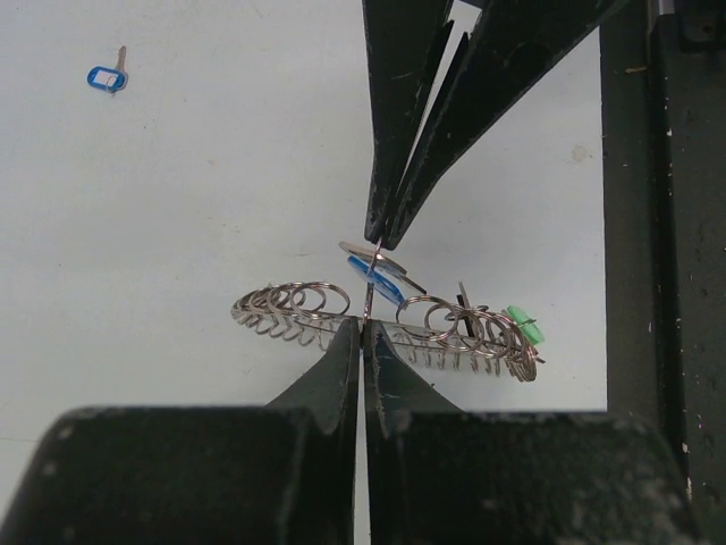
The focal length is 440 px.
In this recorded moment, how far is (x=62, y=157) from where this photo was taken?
44.5 cm

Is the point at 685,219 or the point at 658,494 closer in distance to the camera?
the point at 658,494

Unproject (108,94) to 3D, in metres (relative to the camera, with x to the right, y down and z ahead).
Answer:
(-0.266, -0.186, 0.451)

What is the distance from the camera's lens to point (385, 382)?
0.300ft

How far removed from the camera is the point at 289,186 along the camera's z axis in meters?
0.376

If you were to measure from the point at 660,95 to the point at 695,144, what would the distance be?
47mm

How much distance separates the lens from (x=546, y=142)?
335mm

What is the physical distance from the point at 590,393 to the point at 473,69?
258 millimetres

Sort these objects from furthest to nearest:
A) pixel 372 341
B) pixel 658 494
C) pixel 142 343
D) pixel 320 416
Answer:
pixel 142 343, pixel 372 341, pixel 320 416, pixel 658 494

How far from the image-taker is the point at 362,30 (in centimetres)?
39.8

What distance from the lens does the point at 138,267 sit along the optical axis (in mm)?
392

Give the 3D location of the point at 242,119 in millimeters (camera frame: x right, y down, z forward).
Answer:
(-114, -143, 404)

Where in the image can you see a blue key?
(374, 281)

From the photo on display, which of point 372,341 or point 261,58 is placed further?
point 261,58

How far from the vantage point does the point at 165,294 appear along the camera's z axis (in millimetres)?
379

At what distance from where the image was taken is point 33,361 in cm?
39.4

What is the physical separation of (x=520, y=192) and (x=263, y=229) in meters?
0.207

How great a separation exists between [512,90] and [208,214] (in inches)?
13.34
